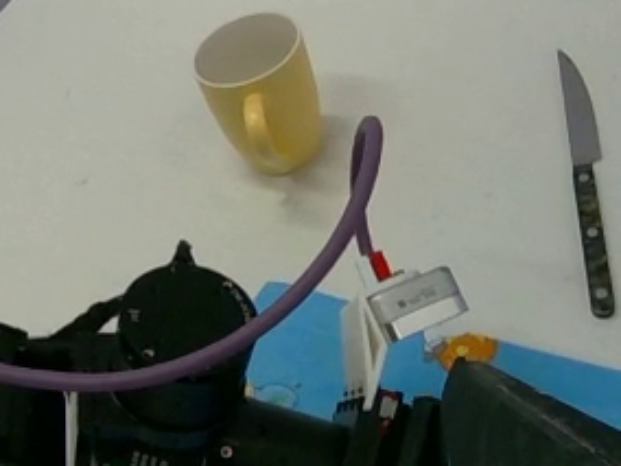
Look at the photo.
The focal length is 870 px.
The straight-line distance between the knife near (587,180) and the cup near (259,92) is 21.6 cm.
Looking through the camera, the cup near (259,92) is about 57.8 cm away.
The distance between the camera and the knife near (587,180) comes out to 57.6 cm.
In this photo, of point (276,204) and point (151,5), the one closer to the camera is point (276,204).
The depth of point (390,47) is 72.0 cm.
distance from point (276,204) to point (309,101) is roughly 7.8 cm
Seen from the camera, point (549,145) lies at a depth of 61.1 cm.
